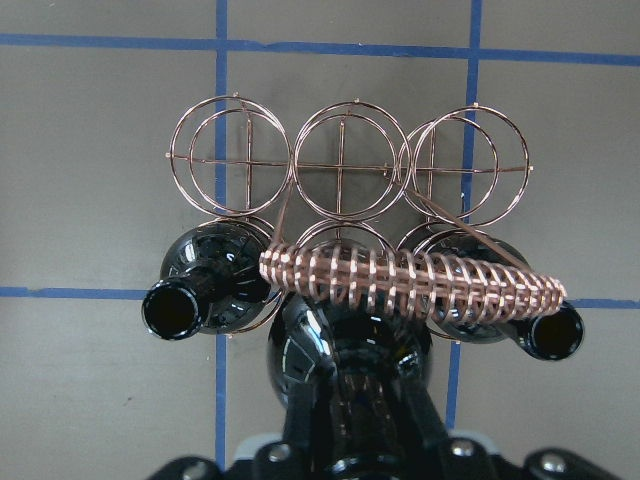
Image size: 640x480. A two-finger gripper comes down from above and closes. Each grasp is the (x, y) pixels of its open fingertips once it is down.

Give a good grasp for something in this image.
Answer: [[255, 124], [273, 99]]

